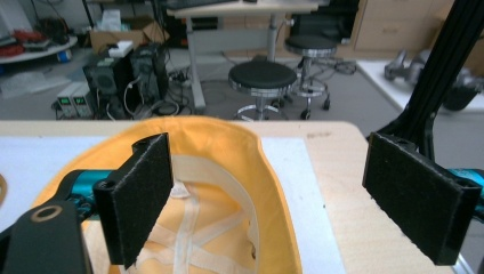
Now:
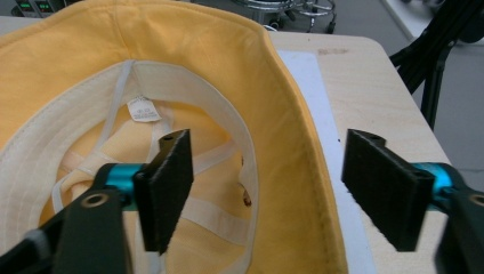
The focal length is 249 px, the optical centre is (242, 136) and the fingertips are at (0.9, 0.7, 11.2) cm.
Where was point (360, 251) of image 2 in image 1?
out of view
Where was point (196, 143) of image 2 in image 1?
[216, 212]
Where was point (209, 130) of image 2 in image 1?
[225, 202]
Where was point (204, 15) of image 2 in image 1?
[221, 126]
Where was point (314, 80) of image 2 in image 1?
[303, 160]
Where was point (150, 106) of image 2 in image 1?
[181, 186]
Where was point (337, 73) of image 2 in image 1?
[322, 152]
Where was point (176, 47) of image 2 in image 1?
[202, 146]
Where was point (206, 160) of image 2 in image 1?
[223, 225]
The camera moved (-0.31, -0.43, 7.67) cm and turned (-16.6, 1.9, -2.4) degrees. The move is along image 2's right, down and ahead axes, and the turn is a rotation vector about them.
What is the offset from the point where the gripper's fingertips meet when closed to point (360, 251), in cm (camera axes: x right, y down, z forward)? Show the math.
In image 1: out of view, so can't triangulate
Estimated depth ~ 16.2 cm
Right of the camera ~ 7.8 cm
Down from the camera ~ 7.6 cm
From the fingertips = (right, down, depth) - fingertips = (7.8, 7.6, 16.2) - (0.9, 0.7, 11.2) = (6.9, 6.9, 5.0) cm
Between the fingers? no
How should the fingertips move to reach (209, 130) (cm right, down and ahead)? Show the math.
In image 1: (225, 202)
Lens distortion: small
Without the rotation = (225, 202) rotated by (16.6, -1.9, 2.4) degrees = (216, 128)
Shift in x = 216 - 209 = 7 px, too small to triangulate
Estimated depth ~ 19.8 cm
Right of the camera = (x - centre x) * depth / focal length = (209 - 242) * 19.8 / 249 = -2.6 cm
Down from the camera = (y - centre y) * depth / focal length = (130 - 136) * 19.8 / 249 = -0.5 cm
From the fingertips = (right, down, depth) - fingertips = (-2.6, -0.5, 19.8) - (0.9, 0.7, 11.2) = (-3.5, -1.2, 8.6) cm
Between the fingers? no
